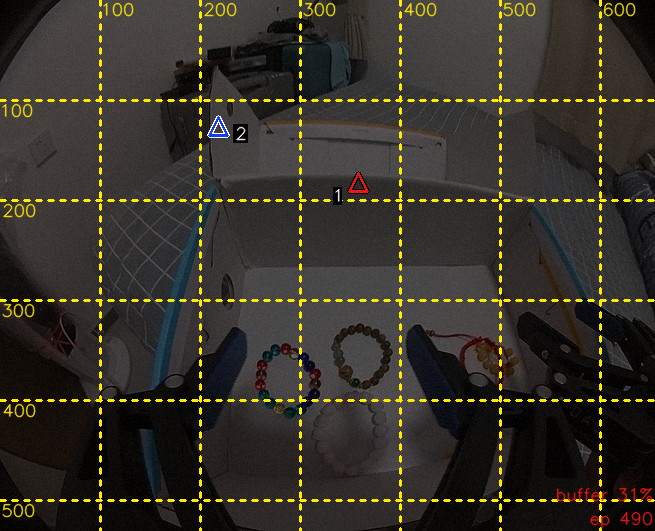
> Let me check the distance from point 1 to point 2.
13.9 cm.
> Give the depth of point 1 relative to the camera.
20.1 cm.
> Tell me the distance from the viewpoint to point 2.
19.0 cm.
